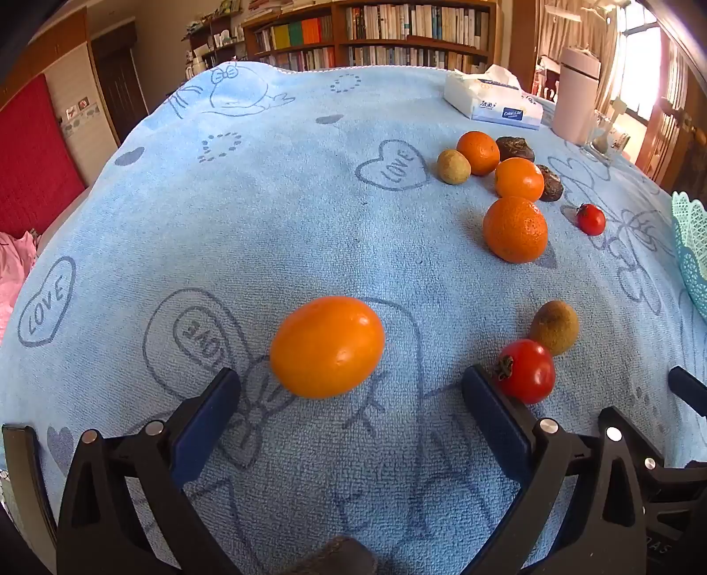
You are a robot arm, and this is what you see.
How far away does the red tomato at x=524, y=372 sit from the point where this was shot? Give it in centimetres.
8.7 centimetres

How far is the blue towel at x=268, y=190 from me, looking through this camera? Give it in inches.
7.4 inches

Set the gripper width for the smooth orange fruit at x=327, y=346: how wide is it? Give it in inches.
1.7 inches

